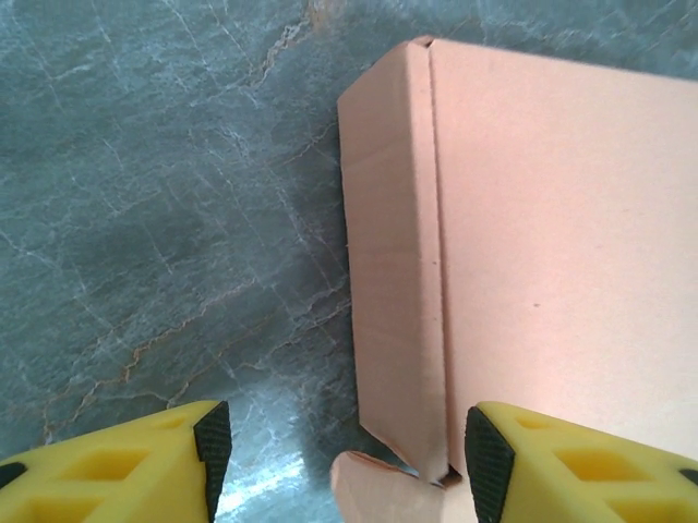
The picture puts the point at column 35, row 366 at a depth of 0.101 m.
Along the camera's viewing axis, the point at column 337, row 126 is 0.132 m out.
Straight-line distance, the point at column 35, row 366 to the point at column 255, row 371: 0.053 m.
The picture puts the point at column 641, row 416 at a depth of 0.128 m.
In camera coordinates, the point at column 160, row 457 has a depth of 0.066 m.
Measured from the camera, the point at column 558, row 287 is 0.111 m away.
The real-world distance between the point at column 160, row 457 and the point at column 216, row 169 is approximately 0.077 m.
